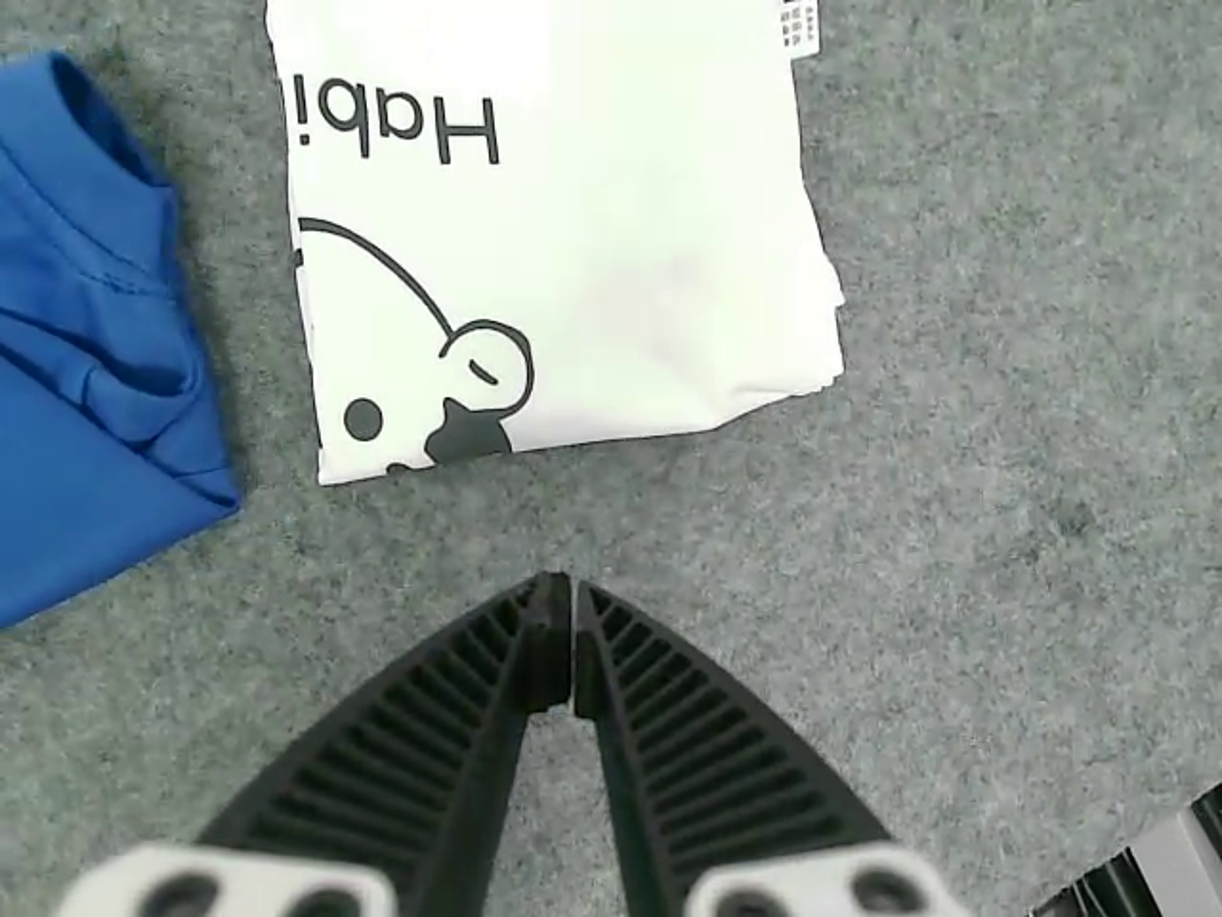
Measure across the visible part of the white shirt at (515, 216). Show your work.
Real size ≈ 13.9 cm
Opposite edges: (293, 243), (803, 183)
Apparent size = √((803 - 293)² + (243 - 183)²) = 514 px
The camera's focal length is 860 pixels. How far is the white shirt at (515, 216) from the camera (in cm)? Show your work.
Distance from the camera = focal length × real size / apparent size = 860 × 13.9 / 514 = 23.3 cm
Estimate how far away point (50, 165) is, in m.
0.199
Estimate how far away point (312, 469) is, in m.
0.237
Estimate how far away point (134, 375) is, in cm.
21.5
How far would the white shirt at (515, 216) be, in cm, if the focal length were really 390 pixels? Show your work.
Distance from the camera = focal length × real size / apparent size = 390 × 13.9 / 514 = 10.5 cm
